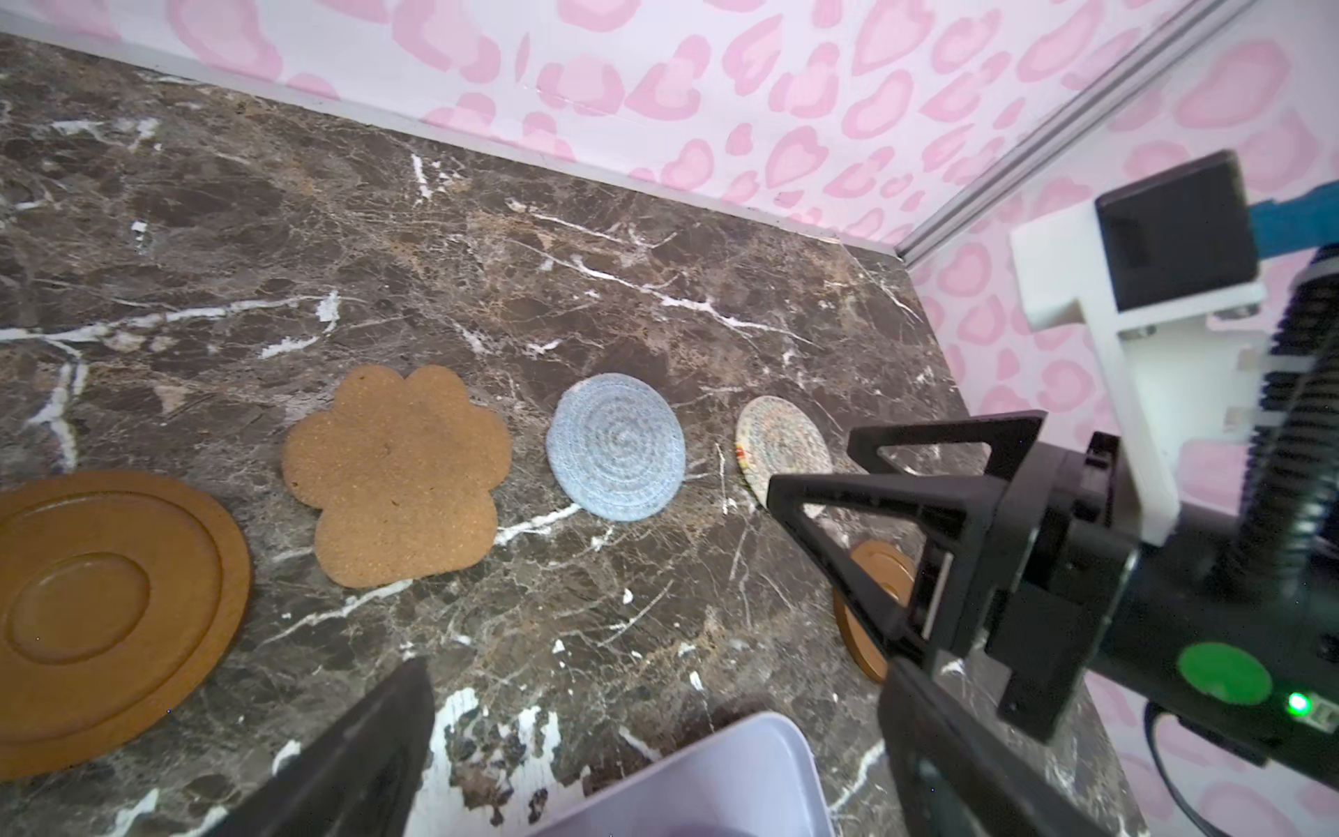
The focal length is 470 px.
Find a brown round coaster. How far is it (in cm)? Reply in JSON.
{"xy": [123, 550], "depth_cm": 20.3}
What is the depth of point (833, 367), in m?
0.50
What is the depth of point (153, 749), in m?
0.19
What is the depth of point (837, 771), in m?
0.33
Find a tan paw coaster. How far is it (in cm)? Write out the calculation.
Location: (397, 463)
Opposite edges: (378, 365), (421, 576)
Apparent size = sqrt((421 - 378)^2 + (576 - 365)^2) = 215 px
Real size: about 12.0 cm
Distance from the camera = focal length * real size / apparent size = 470 * 12.0 / 215 = 26.2 cm
